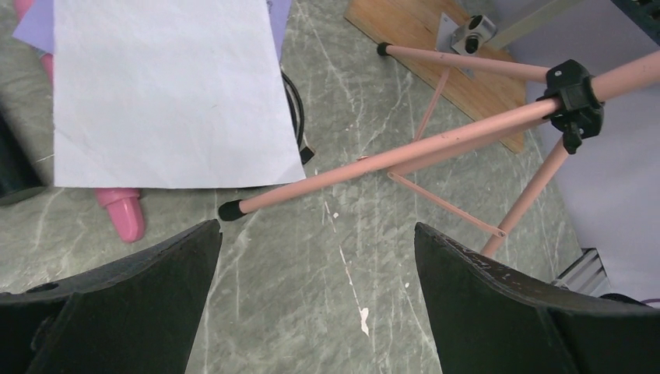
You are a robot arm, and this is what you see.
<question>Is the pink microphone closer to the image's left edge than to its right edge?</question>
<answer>Yes.</answer>
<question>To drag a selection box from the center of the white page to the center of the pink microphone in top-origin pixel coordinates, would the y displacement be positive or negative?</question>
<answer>Positive.</answer>
